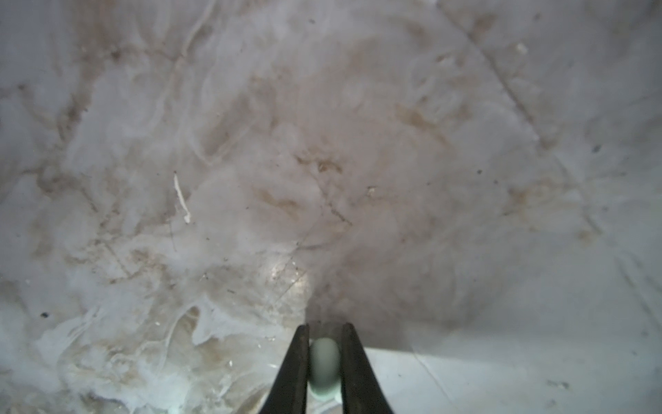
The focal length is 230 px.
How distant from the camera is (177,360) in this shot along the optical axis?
0.387 ft

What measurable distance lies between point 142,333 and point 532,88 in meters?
0.184

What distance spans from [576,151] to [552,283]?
0.040m

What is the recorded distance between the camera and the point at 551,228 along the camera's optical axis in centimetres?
7.2

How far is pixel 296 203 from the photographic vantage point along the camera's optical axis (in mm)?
84

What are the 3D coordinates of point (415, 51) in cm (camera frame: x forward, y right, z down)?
(6.6, 2.5, -4.1)

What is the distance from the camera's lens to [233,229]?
0.301 feet

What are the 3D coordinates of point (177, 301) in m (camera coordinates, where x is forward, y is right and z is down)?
(0.107, -0.069, 0.042)

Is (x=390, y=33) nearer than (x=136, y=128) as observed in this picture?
Yes

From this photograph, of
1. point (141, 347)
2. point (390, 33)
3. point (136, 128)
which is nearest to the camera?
point (390, 33)

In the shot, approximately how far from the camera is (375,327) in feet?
0.304

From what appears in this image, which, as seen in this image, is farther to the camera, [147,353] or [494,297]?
[147,353]

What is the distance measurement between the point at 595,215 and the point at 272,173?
10.2 cm

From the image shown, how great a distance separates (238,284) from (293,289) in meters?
0.025

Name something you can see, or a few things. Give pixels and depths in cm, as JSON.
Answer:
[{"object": "pale mint earbud", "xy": [324, 366], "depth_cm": 8.9}]

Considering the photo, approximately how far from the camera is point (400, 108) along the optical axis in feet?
0.231

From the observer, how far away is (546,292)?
3.06 inches

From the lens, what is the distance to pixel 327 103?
7.4 centimetres
